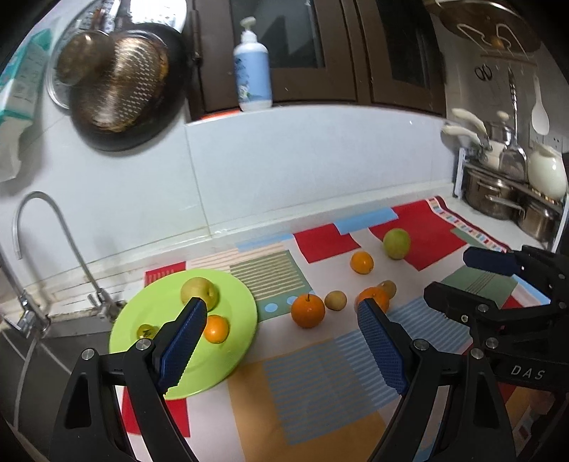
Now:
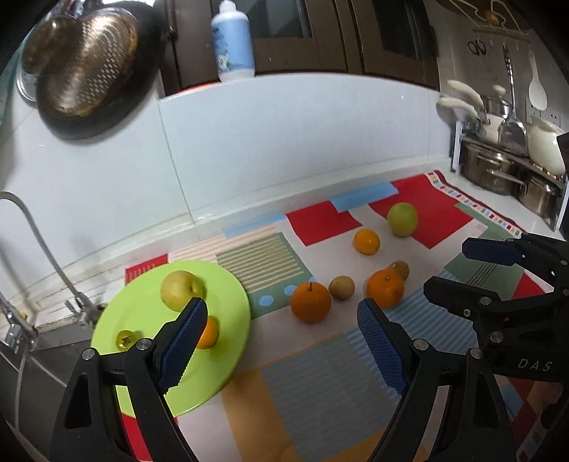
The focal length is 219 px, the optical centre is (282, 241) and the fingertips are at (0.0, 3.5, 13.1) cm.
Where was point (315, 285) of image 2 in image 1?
[312, 297]
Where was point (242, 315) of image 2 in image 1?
[250, 318]
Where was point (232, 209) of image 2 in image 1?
[245, 226]
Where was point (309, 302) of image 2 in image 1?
[306, 311]
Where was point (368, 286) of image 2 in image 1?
[358, 301]
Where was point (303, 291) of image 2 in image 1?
[302, 302]
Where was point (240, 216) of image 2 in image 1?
[252, 233]
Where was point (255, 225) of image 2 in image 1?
[266, 242]
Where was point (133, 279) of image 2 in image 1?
[152, 282]
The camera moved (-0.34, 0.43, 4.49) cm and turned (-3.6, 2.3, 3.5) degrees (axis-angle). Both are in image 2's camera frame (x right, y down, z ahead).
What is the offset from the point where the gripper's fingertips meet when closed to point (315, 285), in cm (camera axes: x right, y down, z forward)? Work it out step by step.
Match in image 1: (312, 297)
Lens distortion: small
With the camera's turn undone = (312, 297) rotated by (3.6, -2.3, -3.5) degrees = (306, 281)
Shift in x = 306 − 315 = -9 px, too small to triangulate
Depth by eye ≈ 20.7 cm
Right of the camera ≈ 3.2 cm
Down from the camera ≈ 4.3 cm
From the fingertips = (right, down, depth) − fingertips = (3.2, 4.3, 20.7) − (0.0, 3.5, 13.1) = (3.2, 0.8, 7.6) cm
Between the fingers? no
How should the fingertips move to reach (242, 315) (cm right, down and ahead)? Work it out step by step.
Match in image 1: (250, 318)
Lens distortion: too large to triangulate
Depth by eye ≈ 20.7 cm
Right of the camera ≈ -4.0 cm
Down from the camera ≈ 7.3 cm
From the fingertips = (right, down, depth) − fingertips = (-4.0, 7.3, 20.7) − (0.0, 3.5, 13.1) = (-4.0, 3.8, 7.6) cm
Between the fingers? no
